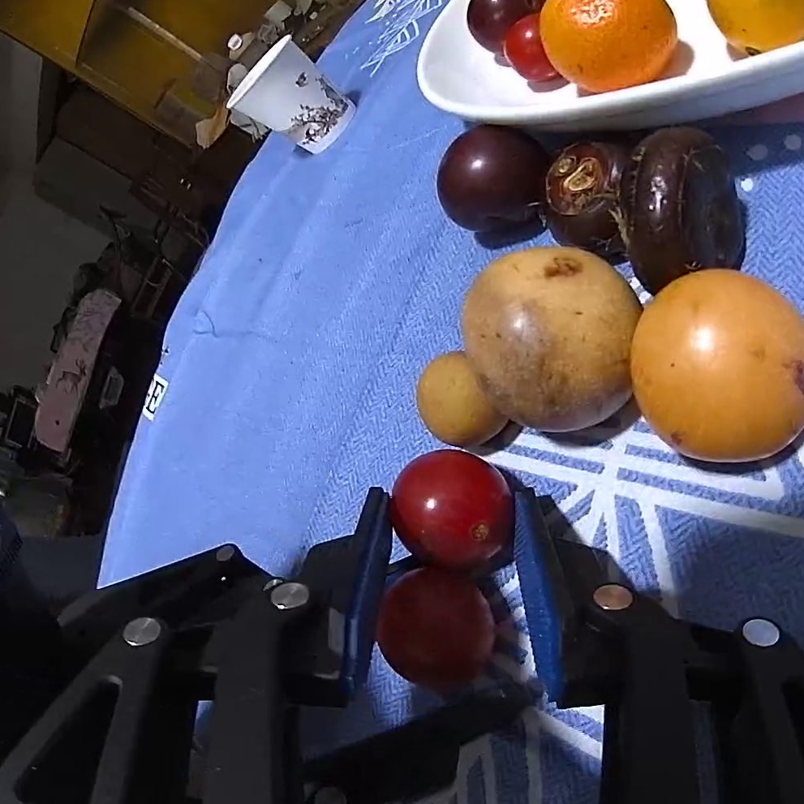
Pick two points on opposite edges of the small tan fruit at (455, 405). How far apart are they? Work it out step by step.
Physical size ≈ 2.7 cm
Edges: (428, 364), (482, 446)
Size in the image = √((482 − 428)² + (446 − 364)²) = 98 px
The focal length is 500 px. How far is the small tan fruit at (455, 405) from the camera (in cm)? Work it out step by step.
Distance from the camera = focal length × physical size ÷ size in the image = 500 × 2.7 ÷ 98 = 13.8 cm
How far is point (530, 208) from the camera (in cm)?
15.5
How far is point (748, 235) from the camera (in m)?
0.114
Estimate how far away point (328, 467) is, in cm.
18.9
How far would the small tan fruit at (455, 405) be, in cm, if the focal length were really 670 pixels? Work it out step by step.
Distance from the camera = focal length × physical size ÷ size in the image = 670 × 2.7 ÷ 98 = 18.5 cm
